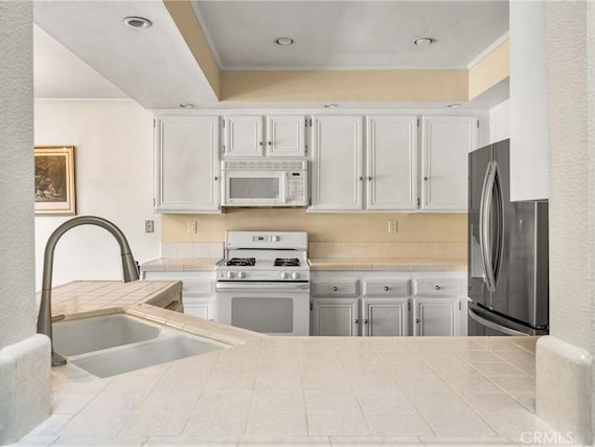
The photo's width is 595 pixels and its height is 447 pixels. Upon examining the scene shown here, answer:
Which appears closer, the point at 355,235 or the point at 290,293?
the point at 290,293

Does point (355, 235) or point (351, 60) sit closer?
point (351, 60)

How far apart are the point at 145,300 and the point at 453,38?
2502 millimetres

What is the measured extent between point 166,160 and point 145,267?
2.90 feet

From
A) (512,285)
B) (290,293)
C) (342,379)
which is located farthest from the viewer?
(290,293)

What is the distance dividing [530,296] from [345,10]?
1832 millimetres

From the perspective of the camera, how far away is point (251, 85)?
11.1 ft

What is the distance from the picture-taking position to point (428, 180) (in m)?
3.54

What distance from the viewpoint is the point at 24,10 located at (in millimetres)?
629

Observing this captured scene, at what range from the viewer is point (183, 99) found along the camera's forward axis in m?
3.24

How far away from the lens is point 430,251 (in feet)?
12.8

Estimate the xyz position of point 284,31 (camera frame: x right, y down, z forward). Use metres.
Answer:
(-0.08, -1.22, 2.73)

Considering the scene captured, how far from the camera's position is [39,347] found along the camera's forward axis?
0.64 metres

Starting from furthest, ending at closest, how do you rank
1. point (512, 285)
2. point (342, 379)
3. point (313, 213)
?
point (313, 213) > point (512, 285) > point (342, 379)

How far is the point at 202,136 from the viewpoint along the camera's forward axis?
3.50 meters

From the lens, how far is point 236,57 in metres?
3.17

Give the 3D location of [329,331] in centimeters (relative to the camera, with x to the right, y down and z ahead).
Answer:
(25, 83, 331)

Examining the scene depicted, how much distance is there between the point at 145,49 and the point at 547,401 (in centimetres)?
234

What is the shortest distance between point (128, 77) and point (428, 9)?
188 centimetres

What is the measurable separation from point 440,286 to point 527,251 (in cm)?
120

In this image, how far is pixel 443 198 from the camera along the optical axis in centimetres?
355

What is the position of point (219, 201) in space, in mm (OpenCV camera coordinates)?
(-648, -181, 3530)

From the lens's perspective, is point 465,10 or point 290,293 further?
point 290,293
